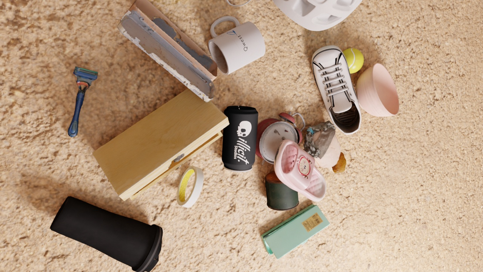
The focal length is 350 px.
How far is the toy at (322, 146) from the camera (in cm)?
94.0
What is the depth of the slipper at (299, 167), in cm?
84.9
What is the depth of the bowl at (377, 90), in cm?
95.0
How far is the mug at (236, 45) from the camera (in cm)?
76.6
